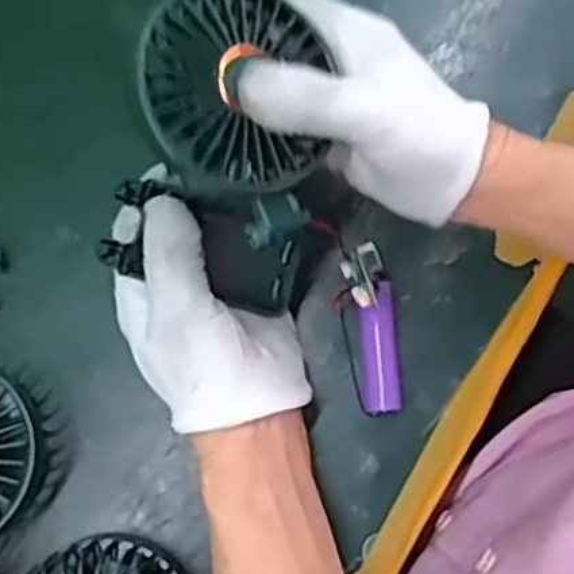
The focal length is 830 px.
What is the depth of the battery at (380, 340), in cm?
42.6
